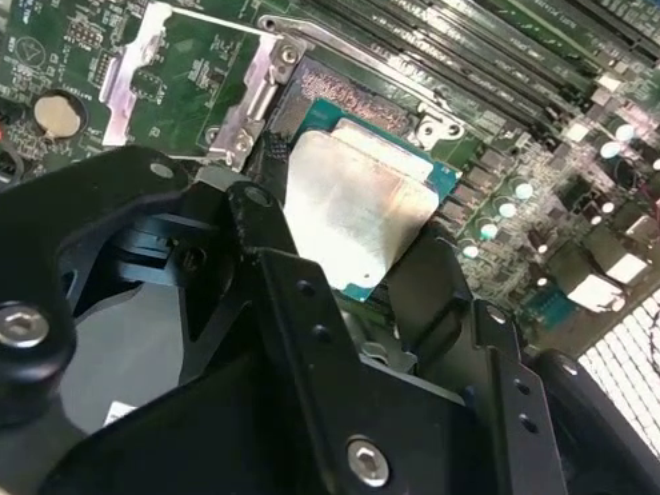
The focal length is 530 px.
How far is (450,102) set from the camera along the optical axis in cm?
23.4

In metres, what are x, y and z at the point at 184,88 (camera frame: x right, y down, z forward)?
(-0.064, -0.070, 0.228)

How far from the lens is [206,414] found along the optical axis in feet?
0.22

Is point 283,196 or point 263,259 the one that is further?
point 283,196

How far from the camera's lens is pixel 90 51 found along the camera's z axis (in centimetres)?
21.8

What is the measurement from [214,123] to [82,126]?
60mm

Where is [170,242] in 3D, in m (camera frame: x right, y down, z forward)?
(-0.032, -0.001, 0.103)

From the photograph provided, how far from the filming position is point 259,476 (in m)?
0.06

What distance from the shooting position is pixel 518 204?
0.27 meters

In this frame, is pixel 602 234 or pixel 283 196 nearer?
pixel 283 196

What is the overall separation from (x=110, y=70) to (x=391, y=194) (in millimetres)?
105

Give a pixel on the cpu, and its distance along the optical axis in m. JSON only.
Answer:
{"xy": [356, 211], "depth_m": 0.145}

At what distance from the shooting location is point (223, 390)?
0.231 feet

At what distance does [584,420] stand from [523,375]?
1.8cm

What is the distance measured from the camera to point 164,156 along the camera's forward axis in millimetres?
106

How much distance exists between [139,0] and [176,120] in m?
0.05

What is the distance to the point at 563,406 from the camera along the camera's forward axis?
10.7 centimetres

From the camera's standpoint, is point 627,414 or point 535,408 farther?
point 627,414
